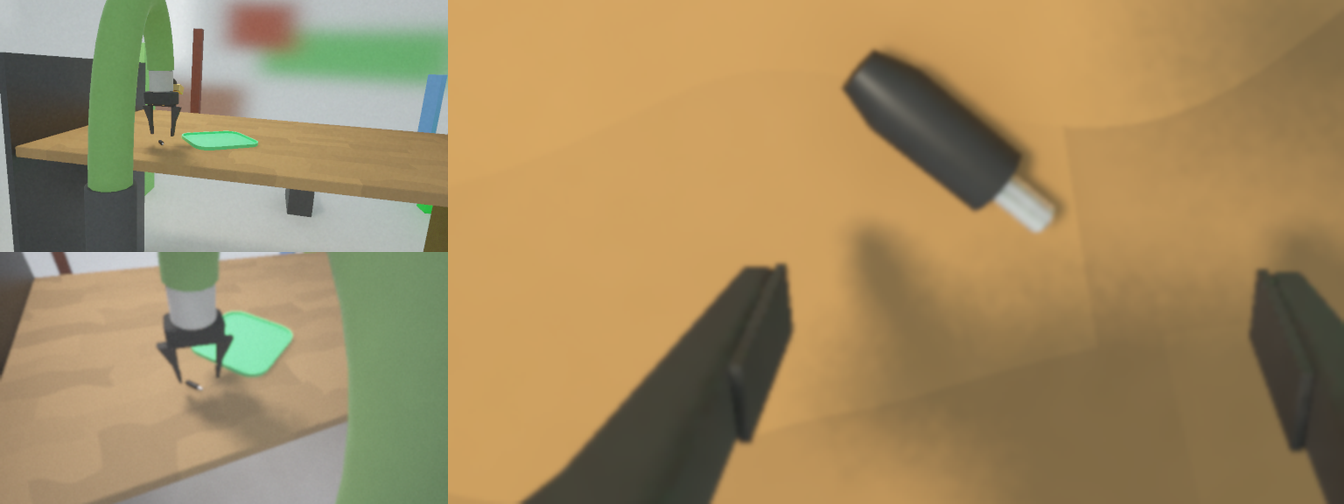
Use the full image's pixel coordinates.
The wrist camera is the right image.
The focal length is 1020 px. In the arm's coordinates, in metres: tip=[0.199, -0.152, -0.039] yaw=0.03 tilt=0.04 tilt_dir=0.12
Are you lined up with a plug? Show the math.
Plug: at (942, 138)
Spot straight below the gripper: (1014, 217)
Offset right in the image ~ -0.012 m
Offset up in the image ~ 0.015 m
Image right, in the arm's axes = (cos(yaw), sin(yaw)) = (cos(0.03), sin(0.03)) = (1.000, 0.030)
Image up, in the arm's axes = (-sin(yaw), cos(yaw)) = (-0.030, 1.000)
Move = offset right * image right + offset up * image up = -0.012 * (1.000, 0.030) + 0.015 * (-0.030, 1.000) = (-0.012, 0.015) m
Goal = tip + move = (0.199, -0.152) + (-0.012, 0.015) = (0.187, -0.137) m
Distance to move = sqrt((-0.012)**2 + 0.015**2) = 0.019 m
Lined up (within 0.02 m)? 0.019 < 0.02, so yes
